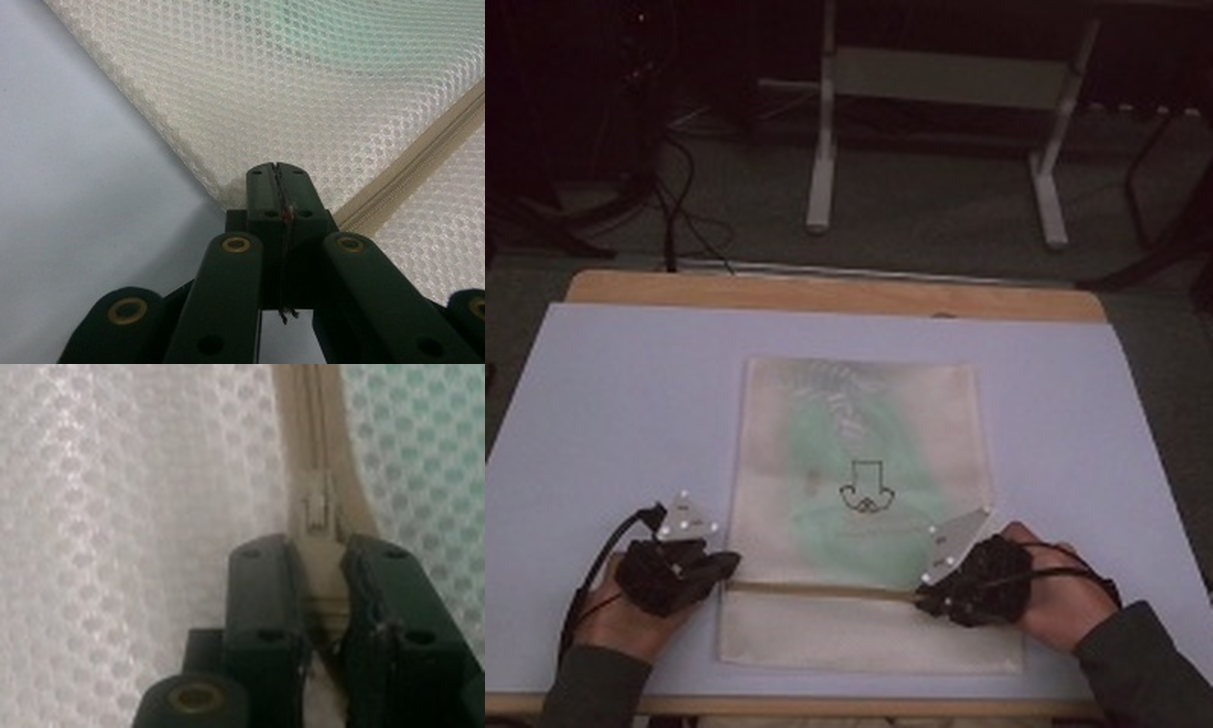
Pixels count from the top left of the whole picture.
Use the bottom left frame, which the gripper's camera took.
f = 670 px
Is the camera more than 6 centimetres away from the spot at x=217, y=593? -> Yes.
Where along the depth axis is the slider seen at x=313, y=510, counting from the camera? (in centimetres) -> Approximately 10.1 centimetres.
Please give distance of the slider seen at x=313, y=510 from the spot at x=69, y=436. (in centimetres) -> Approximately 5.9 centimetres.
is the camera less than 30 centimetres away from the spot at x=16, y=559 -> Yes.
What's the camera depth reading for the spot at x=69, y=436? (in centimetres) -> Approximately 13.4 centimetres.
